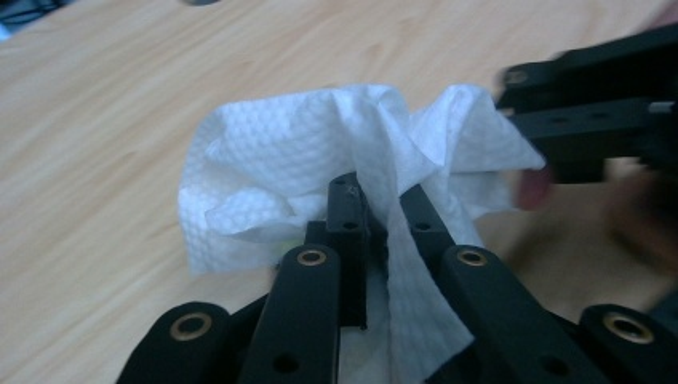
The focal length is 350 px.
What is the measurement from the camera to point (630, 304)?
149mm

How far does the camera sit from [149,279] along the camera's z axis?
170 millimetres

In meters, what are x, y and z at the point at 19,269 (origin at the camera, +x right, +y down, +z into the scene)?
(-0.164, 0.040, 0.177)

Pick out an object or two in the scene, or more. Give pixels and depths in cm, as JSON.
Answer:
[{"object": "white wipe", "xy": [274, 170], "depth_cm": 10.3}]

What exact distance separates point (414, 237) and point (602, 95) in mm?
87

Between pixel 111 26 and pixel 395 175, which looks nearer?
pixel 395 175

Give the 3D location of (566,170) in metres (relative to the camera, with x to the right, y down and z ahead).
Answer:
(0.084, -0.008, 0.128)

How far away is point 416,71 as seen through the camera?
0.228 m

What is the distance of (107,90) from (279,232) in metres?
0.212

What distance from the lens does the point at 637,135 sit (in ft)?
0.317

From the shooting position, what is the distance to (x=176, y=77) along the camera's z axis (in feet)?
0.794

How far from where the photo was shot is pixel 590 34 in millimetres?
235

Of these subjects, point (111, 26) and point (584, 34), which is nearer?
point (584, 34)

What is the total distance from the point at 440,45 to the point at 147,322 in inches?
9.46

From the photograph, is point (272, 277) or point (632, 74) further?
point (272, 277)

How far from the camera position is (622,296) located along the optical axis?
0.150 metres

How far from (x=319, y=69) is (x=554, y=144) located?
0.168 m

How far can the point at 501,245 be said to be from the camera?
16.6 cm
